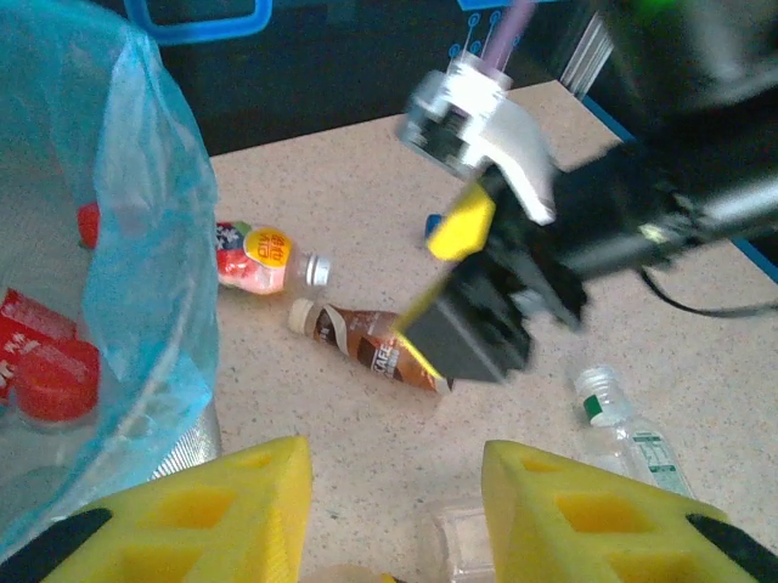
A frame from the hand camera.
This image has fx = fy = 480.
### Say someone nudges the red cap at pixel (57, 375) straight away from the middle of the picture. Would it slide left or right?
left

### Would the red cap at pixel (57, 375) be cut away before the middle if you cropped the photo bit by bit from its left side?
yes

